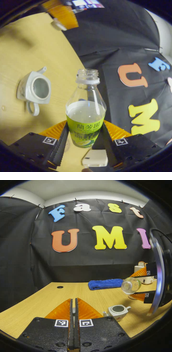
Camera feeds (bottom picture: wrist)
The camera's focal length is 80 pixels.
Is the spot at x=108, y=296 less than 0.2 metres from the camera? No.
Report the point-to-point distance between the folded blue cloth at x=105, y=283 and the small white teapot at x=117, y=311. About 0.371 metres, straight-line.
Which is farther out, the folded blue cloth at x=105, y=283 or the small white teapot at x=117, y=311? Farther: the folded blue cloth
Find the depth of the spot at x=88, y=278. About 0.704 metres from the camera.
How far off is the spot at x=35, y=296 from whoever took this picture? It's 0.331 metres away.
